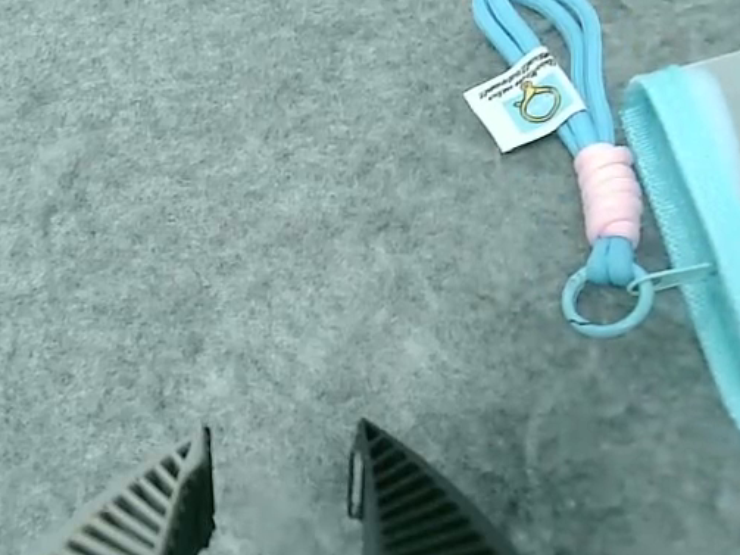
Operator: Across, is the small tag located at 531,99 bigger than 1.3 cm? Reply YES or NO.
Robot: YES
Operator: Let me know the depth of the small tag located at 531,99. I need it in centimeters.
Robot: about 22.1 cm
